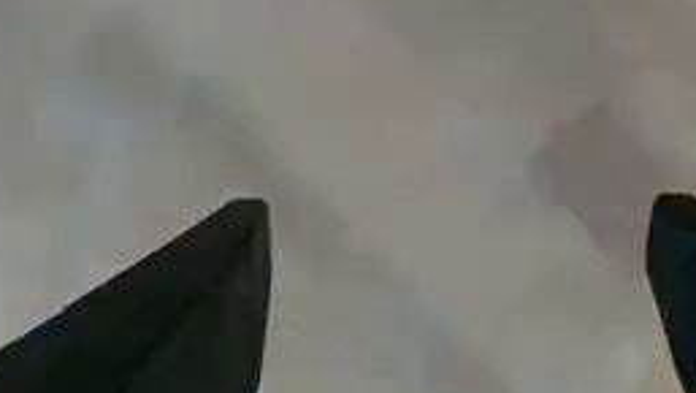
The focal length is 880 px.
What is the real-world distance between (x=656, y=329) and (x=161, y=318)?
0.20 metres

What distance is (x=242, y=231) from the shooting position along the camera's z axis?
94 millimetres

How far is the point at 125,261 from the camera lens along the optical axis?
0.26m

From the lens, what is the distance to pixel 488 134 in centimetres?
23.0

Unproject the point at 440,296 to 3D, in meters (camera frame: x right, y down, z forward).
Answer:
(0.026, 0.027, 0.247)

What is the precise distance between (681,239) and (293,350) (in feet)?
0.57

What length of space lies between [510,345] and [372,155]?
0.217 ft

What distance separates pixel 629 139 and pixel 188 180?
0.391 ft

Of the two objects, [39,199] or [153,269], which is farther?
[39,199]

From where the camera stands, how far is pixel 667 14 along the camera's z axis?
214mm

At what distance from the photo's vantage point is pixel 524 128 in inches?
8.99

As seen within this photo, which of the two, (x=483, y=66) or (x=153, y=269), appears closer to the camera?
(x=153, y=269)

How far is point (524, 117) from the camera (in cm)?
22.7

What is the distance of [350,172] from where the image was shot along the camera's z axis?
23.8cm

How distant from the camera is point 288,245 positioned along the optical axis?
24.7cm

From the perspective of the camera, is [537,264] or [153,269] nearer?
[153,269]

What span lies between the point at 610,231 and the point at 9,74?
0.17m

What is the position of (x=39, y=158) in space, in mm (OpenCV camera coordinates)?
(-85, -11, 248)

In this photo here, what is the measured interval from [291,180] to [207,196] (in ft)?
0.08

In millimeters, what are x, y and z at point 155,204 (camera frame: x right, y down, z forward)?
(-53, 2, 248)

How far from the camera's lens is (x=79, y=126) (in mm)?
244
